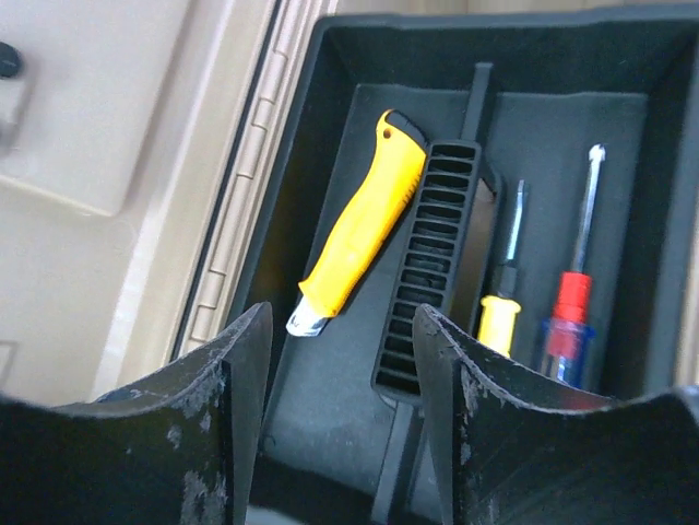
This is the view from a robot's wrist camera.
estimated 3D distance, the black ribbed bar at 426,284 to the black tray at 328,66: 15.4 cm.
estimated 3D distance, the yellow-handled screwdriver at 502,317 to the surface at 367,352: 7.9 cm.
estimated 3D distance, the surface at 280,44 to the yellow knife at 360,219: 11.8 cm.
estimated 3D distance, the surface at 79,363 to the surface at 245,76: 18.4 cm.
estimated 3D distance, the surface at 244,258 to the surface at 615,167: 20.8 cm.
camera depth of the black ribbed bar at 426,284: 19.9 cm.
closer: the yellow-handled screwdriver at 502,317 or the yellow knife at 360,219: The yellow-handled screwdriver.
